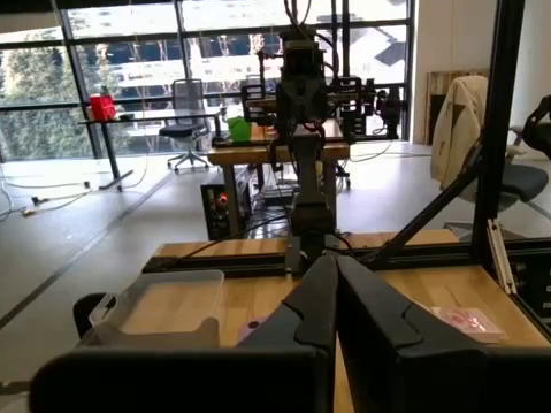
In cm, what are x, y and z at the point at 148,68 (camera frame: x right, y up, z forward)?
(-150.6, 165.4, 458.8)

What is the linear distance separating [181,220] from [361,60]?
9.629 ft

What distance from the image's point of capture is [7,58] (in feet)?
15.513

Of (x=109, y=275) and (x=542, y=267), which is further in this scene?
(x=109, y=275)

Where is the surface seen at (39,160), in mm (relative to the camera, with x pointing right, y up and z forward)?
(-3113, 609, 5165)

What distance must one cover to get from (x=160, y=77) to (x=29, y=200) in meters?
1.995

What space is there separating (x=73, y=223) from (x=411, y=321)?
3.891 m

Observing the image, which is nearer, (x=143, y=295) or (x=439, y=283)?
(x=439, y=283)

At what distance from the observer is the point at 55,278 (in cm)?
258.4

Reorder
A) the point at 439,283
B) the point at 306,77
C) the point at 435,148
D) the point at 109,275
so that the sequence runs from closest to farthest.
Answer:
the point at 306,77, the point at 439,283, the point at 435,148, the point at 109,275

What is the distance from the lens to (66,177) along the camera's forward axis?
4.783 m

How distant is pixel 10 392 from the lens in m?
1.696

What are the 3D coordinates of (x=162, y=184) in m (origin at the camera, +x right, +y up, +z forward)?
(-1.272, 0.248, 4.352)

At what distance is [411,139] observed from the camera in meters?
4.539

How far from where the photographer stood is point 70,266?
107.11 inches

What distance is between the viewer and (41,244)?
3130 mm

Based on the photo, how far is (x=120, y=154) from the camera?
502.2cm

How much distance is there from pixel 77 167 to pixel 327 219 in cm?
504.3

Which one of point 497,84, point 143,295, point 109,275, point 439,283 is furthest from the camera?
point 109,275

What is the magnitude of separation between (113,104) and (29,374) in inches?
130.86

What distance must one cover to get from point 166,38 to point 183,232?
8.636 feet

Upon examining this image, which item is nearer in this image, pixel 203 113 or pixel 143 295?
pixel 143 295

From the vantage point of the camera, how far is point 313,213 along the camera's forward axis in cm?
75.8
